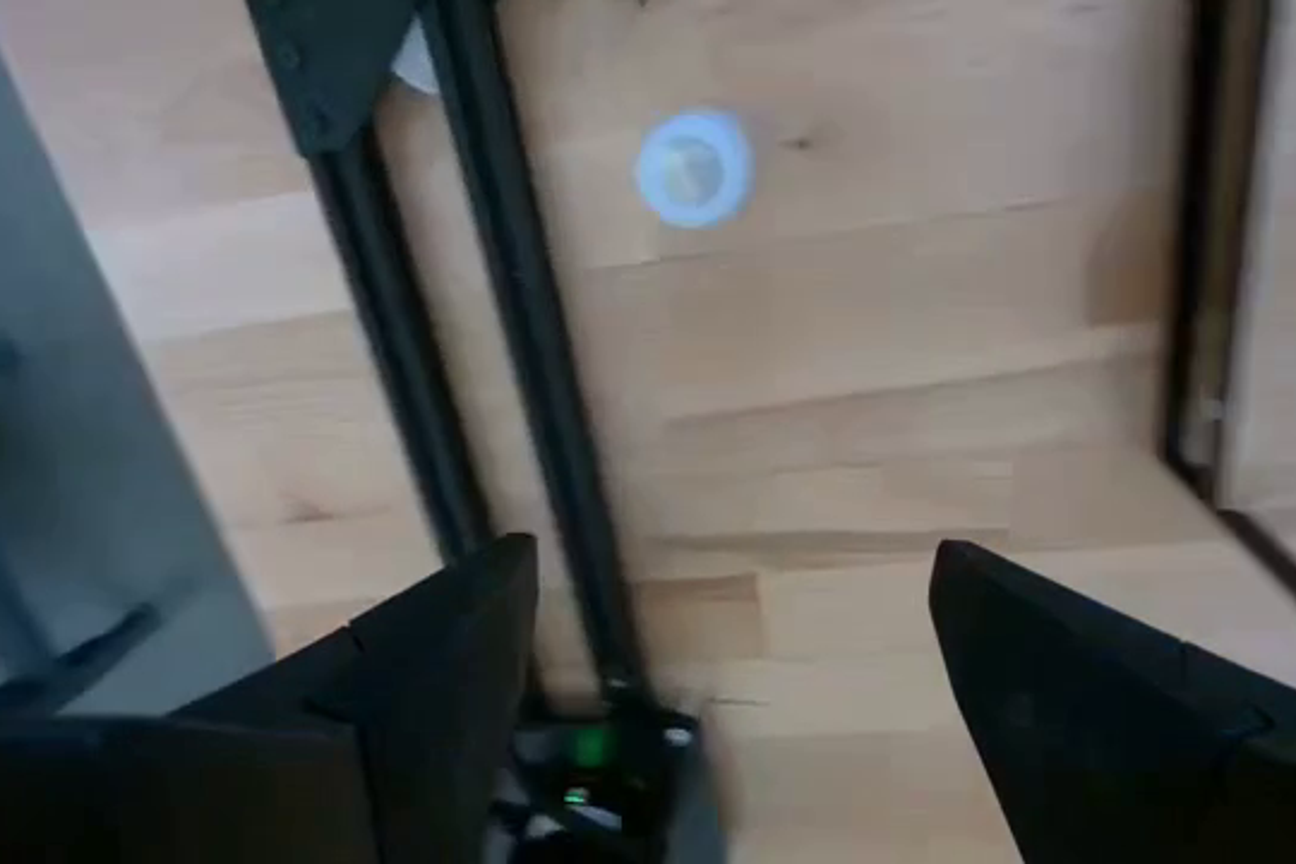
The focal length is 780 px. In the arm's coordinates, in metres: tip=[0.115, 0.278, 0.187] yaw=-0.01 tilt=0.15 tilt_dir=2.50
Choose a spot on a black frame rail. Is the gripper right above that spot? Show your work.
Black frame rail: at (1201, 349)
Going straight down, the gripper lands at: (759, 358)
Gap right in the picture ≈ 0.150 m
Gap up in the picture ≈ 0.008 m
Picture right, in the arm's axes = (cos(yaw), sin(yaw)) = (cos(-0.01), sin(-0.01)) = (1.000, -0.010)
Picture up, in the arm's axes = (-sin(yaw), cos(yaw)) = (0.010, 1.000)
Move = gap right × picture right + gap up × picture up = 0.150 × (1.000, -0.010) + 0.008 × (0.010, 1.000) = (0.150, 0.007) m
Goal = tip + move = (0.115, 0.278) + (0.150, 0.007) = (0.265, 0.285) m
Length of the move = √(0.150² + 0.007²) = 0.150 m
Lined up (within 0.02 m)? 0.150 ≥ 0.02, so no
